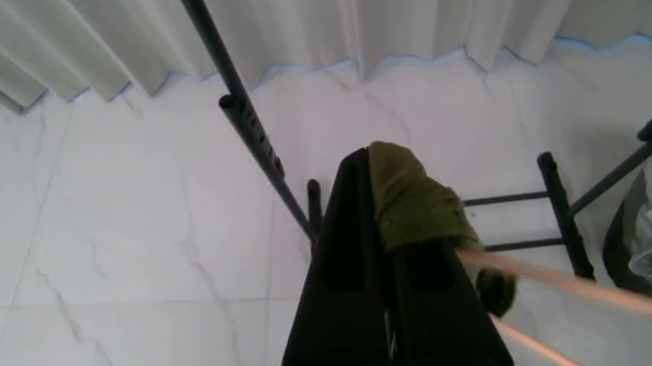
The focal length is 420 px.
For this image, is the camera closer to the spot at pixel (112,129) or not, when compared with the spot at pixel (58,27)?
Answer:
no
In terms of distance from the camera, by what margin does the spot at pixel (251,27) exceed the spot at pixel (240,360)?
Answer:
roughly 0.18m
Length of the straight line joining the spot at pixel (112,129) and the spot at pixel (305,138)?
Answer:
roughly 0.72m
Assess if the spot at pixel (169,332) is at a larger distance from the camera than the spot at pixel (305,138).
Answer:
no
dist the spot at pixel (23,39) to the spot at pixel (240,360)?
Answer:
roughly 1.20m
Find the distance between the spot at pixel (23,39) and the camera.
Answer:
roughly 1.30m
